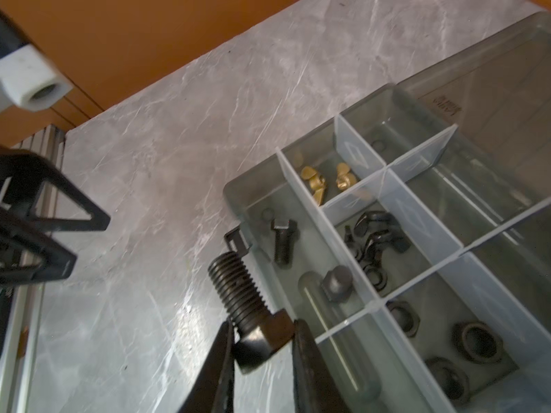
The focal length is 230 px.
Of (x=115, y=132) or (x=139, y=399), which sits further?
(x=115, y=132)

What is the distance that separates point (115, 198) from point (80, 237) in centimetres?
6.7

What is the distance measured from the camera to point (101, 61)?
409 millimetres

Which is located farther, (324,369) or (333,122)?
(333,122)

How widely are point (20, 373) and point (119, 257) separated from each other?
16.1 centimetres

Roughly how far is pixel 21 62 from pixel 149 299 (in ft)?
0.714

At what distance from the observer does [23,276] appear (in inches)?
4.80

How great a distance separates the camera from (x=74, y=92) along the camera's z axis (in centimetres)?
43.4

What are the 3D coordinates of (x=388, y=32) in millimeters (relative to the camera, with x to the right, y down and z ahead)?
(158, -229, 328)

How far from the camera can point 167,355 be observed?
22.6cm

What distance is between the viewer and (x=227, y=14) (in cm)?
40.4

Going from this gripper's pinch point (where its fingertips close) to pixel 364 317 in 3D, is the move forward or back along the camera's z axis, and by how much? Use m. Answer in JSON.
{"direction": "forward", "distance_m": 0.104}

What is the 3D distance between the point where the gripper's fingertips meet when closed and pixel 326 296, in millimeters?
130

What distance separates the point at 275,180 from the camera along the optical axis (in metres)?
0.257

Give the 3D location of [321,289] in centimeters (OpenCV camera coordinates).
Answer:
(4.1, 7.0, 21.6)

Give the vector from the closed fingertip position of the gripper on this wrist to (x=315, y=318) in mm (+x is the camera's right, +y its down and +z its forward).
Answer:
(40, 43, 111)

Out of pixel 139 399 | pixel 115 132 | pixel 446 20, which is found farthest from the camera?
pixel 115 132

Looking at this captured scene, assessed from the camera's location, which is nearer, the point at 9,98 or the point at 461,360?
the point at 9,98

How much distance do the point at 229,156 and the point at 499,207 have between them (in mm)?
274

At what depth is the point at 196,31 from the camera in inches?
16.13

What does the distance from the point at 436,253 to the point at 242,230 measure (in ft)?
0.515

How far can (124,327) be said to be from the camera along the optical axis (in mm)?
248

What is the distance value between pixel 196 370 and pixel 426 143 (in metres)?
0.271

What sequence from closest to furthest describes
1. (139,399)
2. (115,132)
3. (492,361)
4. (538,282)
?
(492,361) < (538,282) < (139,399) < (115,132)

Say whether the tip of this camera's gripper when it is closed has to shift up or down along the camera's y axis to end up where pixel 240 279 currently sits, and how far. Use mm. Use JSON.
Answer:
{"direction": "up", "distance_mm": 20}

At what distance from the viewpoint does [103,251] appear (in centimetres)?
29.5

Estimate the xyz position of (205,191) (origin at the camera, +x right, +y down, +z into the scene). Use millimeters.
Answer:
(-92, -19, 295)
